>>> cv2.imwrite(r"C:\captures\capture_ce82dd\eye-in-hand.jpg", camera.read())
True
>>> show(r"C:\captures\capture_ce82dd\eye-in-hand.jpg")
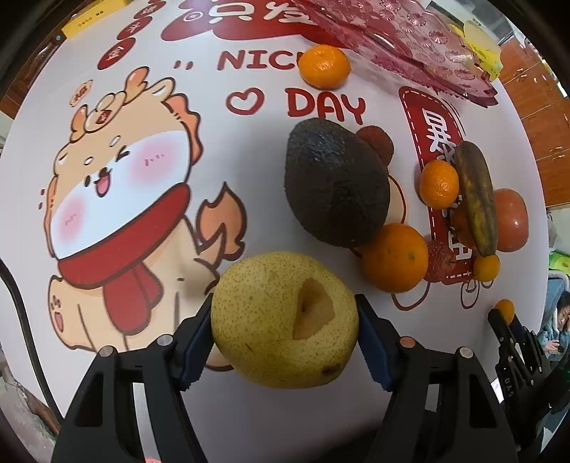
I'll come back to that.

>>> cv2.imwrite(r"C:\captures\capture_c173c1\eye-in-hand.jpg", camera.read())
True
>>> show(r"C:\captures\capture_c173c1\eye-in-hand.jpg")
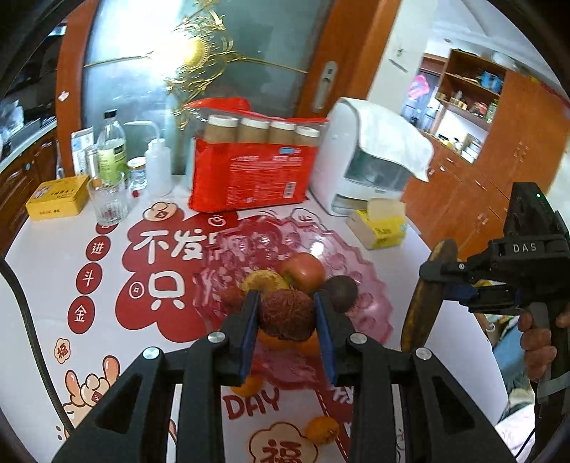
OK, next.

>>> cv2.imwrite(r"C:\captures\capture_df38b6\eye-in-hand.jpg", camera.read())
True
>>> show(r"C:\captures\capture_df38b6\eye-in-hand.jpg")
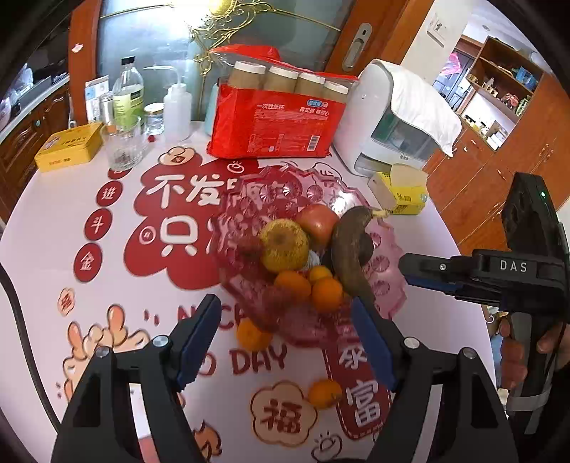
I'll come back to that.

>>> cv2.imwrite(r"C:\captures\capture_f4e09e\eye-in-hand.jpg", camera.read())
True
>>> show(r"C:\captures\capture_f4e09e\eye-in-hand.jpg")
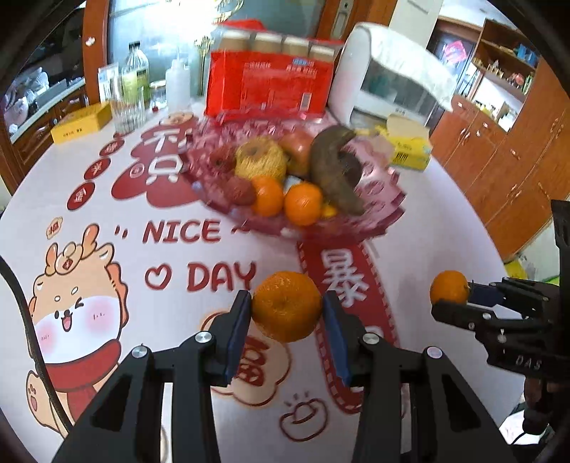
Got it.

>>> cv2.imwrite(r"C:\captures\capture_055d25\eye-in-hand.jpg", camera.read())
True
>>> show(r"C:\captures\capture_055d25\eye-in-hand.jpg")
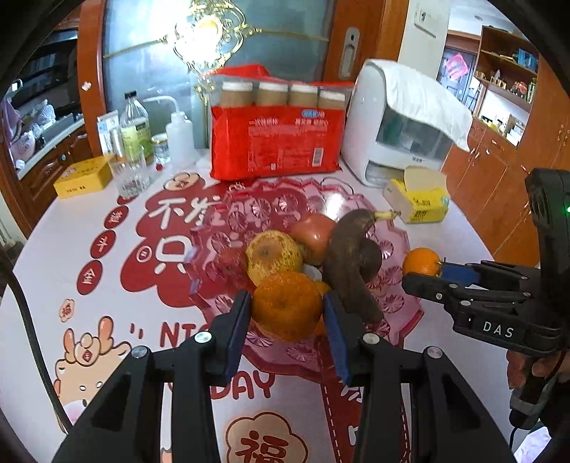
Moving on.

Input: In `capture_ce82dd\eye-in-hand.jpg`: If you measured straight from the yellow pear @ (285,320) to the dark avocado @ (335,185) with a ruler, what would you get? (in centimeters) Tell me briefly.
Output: approx 6.1 centimeters
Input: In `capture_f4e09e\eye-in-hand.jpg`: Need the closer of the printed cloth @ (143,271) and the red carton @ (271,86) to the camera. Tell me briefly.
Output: Closer: the printed cloth
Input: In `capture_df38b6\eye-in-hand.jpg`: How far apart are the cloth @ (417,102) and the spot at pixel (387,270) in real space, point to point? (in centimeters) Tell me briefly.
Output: Straight line: 36.0 centimeters.
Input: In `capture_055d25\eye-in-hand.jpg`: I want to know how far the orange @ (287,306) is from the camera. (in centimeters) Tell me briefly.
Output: Close to 10.9 centimeters.
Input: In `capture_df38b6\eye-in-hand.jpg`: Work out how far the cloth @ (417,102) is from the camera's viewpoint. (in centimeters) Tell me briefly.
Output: Looks like 32.7 centimeters.
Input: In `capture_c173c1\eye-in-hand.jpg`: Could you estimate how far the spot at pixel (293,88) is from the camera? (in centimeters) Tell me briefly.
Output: Its depth is about 48.2 centimeters.
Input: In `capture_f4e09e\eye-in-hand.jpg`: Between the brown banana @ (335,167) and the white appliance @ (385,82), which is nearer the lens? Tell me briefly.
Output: Should be the brown banana.
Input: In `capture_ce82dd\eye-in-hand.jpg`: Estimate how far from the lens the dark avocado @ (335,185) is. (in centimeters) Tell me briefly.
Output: That's 9.4 centimeters.
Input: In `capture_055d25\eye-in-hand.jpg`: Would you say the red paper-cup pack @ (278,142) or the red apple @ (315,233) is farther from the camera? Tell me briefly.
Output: The more distant is the red paper-cup pack.
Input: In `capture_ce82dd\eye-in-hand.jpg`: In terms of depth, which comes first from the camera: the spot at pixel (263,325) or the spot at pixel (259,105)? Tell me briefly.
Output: The spot at pixel (263,325).
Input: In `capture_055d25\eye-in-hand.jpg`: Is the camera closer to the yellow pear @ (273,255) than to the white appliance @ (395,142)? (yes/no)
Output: Yes.
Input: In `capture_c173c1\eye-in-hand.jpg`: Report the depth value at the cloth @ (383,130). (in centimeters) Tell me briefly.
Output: The depth is 40.0 centimeters.
